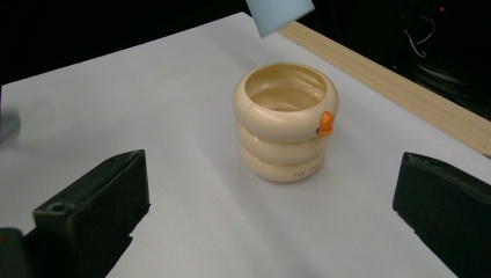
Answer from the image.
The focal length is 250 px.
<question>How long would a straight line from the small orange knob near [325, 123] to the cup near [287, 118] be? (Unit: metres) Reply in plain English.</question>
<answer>Close to 0.034 metres.</answer>
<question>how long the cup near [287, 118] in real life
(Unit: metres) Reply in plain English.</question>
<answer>Best guess, 0.126 metres.</answer>
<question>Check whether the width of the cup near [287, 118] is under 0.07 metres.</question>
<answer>no</answer>
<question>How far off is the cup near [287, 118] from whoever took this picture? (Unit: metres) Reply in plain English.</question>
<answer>About 0.216 metres.</answer>
